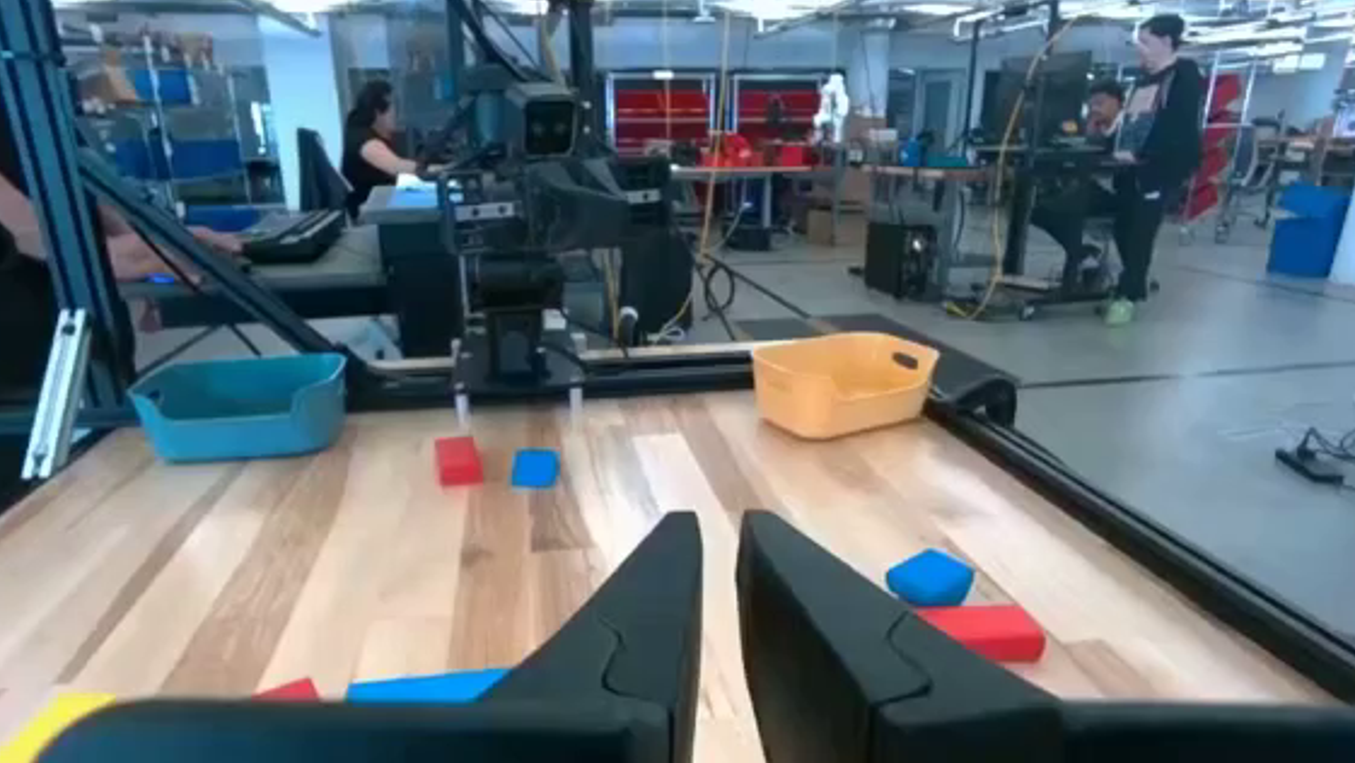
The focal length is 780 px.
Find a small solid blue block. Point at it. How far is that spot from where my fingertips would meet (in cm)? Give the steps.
Where the fingertips would meet: pixel (725, 549), depth ~ 10.9 cm
Small solid blue block: pixel (931, 578), depth ~ 41.8 cm
Ahead = object depth - fingertip depth = 41.8 - 10.9 = 30.9 cm
Right of the fingertips ~ 14.0 cm
Down from the fingertips ~ 6.9 cm
Distance = sqrt(ahead**2 + right**2 + down**2) = sqrt(30.9**2 + 14.0**2 + 6.9**2) = 34.6 cm
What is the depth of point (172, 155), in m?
3.820
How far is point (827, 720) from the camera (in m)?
0.074
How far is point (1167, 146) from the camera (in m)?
4.028
